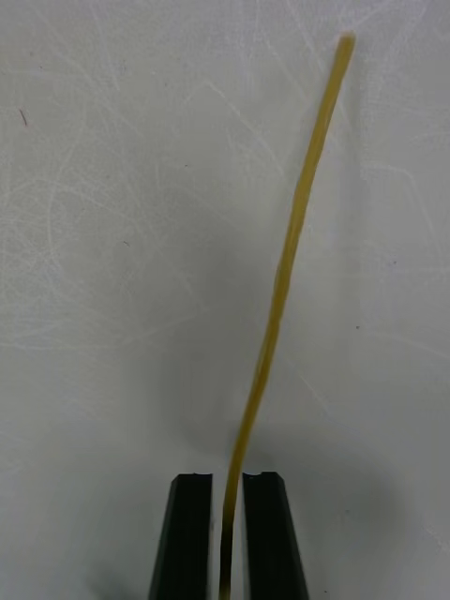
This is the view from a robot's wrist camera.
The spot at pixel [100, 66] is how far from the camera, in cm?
About 9.2 centimeters from the camera.
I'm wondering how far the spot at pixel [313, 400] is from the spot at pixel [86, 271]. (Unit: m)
I'd say 0.079 meters.
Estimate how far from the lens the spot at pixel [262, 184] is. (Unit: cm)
About 9.4 centimeters.
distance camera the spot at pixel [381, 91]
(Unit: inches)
I'd estimate 3.3 inches.
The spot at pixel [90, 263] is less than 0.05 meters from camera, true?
no
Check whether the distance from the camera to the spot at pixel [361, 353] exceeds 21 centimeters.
no
